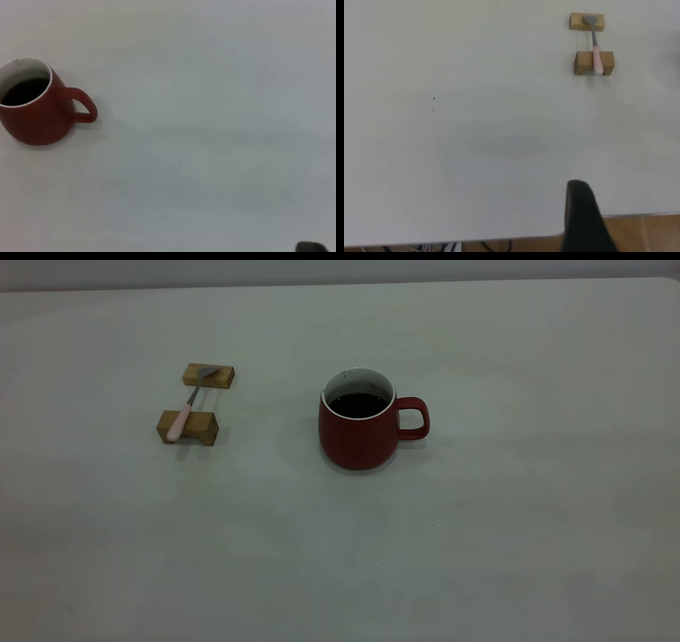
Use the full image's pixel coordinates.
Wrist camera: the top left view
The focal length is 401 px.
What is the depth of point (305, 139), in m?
0.577
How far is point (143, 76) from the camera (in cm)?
63.7
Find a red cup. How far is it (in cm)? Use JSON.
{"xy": [35, 116], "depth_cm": 51.5}
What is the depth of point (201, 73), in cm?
64.1
